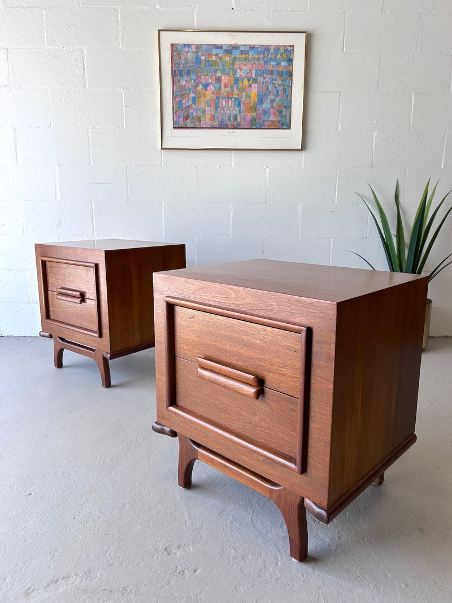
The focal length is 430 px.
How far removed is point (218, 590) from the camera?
35.3 inches

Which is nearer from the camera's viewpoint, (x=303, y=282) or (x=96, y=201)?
(x=303, y=282)

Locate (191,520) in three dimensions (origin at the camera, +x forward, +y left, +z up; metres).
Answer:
(1.10, 0.09, -0.56)

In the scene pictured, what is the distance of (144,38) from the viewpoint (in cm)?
240

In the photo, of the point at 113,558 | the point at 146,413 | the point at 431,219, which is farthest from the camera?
the point at 431,219

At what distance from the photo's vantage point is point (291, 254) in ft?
8.57

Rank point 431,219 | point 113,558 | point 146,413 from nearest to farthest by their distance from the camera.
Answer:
point 113,558 < point 146,413 < point 431,219

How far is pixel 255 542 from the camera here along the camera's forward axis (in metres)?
1.03

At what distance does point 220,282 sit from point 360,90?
78.5 inches

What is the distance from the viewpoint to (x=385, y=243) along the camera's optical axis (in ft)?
7.84

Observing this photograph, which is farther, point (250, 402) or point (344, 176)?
point (344, 176)

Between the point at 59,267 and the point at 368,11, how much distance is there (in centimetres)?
213

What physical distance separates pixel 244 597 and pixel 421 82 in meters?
2.62

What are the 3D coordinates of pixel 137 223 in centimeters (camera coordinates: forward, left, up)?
(260, 53, 47)

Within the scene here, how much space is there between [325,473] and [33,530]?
2.40ft

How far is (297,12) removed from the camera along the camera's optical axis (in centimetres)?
236

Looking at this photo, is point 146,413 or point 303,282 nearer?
point 303,282

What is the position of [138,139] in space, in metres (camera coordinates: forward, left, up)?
(2.51, 0.51, 0.94)

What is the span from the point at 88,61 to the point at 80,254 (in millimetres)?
1273

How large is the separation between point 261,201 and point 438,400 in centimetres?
143

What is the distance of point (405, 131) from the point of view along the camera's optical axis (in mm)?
2484

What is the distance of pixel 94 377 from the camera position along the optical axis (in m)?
2.07

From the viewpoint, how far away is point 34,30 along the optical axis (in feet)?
7.91
